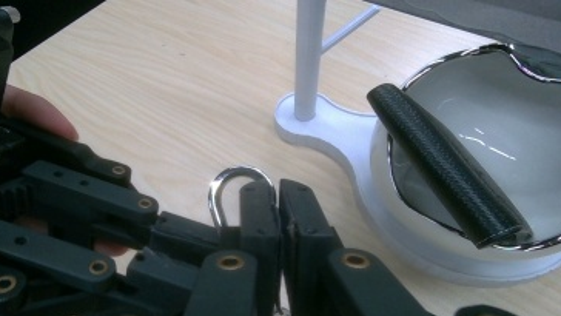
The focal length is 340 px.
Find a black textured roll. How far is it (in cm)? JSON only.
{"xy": [481, 208], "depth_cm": 14.8}
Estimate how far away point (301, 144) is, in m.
0.316
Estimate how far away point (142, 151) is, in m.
0.333
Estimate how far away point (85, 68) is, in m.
0.407
